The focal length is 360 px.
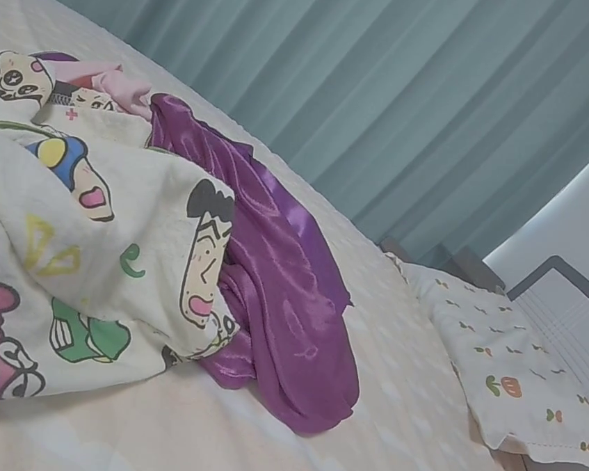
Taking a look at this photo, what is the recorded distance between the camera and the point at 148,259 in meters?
0.140

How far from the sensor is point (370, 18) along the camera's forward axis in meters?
1.294

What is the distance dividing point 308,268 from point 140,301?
0.449 ft

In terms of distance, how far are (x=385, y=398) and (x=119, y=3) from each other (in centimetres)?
152.1

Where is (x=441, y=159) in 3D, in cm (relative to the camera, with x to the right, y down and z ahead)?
(57.8, -30.0, 147.3)

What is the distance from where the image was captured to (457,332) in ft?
2.693

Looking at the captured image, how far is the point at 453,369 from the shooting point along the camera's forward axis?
2.357 ft

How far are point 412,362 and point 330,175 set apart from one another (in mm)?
1029

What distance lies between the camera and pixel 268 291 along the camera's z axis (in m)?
0.212

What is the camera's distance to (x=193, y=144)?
0.806 ft

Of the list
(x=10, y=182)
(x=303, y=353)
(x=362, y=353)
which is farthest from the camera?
(x=362, y=353)

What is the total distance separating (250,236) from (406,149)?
1347 mm

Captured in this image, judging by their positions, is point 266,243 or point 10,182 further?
point 266,243

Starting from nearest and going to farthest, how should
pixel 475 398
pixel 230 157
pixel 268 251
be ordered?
pixel 268 251 → pixel 230 157 → pixel 475 398

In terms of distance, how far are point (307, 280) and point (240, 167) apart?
0.320 feet

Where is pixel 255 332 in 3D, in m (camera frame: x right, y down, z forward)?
(-0.020, 0.052, 0.193)

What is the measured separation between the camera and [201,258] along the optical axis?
147 millimetres

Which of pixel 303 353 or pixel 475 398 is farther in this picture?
pixel 475 398

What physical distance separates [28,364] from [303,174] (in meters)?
1.425

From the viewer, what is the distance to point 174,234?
0.143 metres

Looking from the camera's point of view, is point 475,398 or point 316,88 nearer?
point 475,398

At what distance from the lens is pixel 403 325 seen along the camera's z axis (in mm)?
661

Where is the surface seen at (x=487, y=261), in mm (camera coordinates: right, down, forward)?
(819, 78, 1549)
